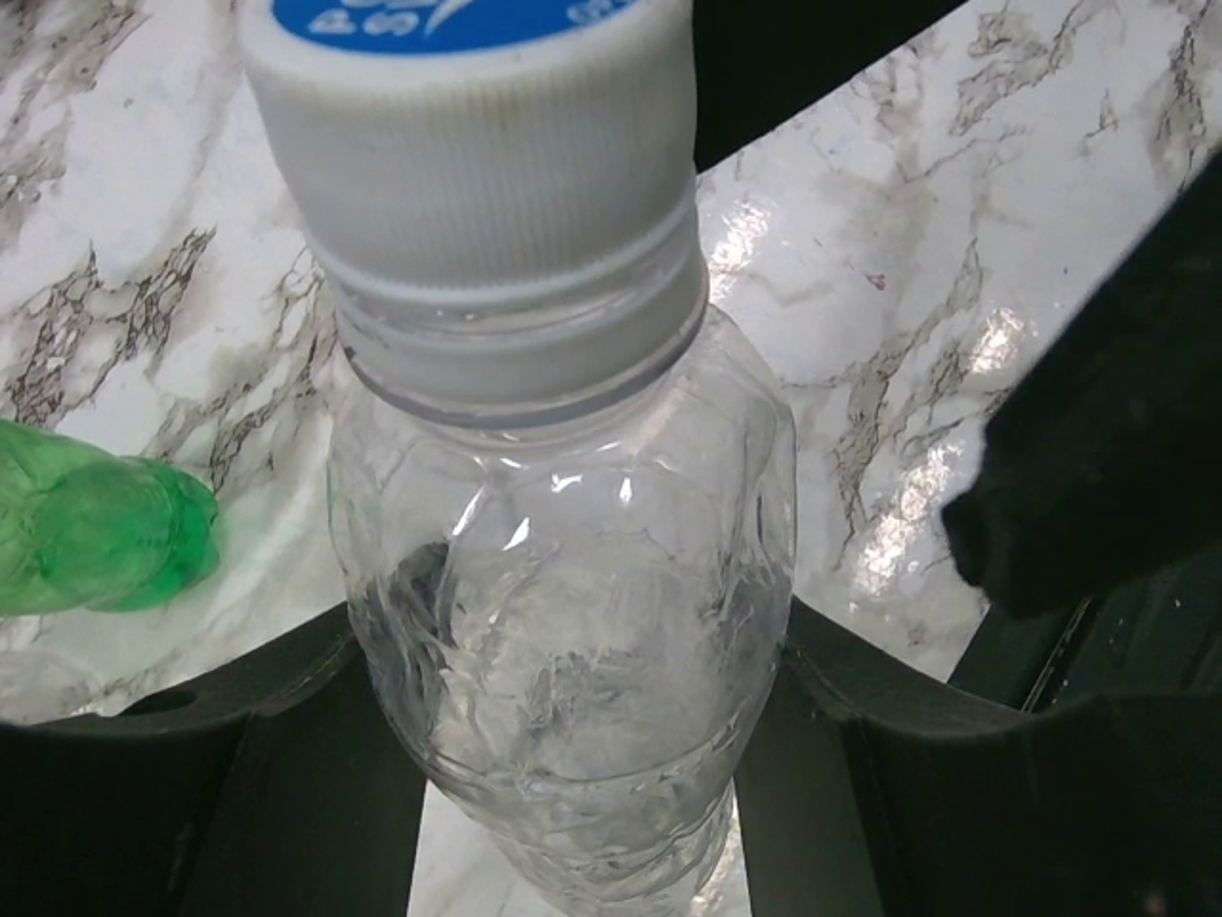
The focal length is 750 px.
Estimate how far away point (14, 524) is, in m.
0.209
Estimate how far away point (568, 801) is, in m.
0.078
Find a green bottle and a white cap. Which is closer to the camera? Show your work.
Green bottle: pixel (104, 533), depth ~ 24.1 cm
White cap: pixel (485, 153), depth ~ 5.8 cm
Compare the depths: 5.8 < 24.1
Answer: white cap
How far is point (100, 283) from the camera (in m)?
0.338
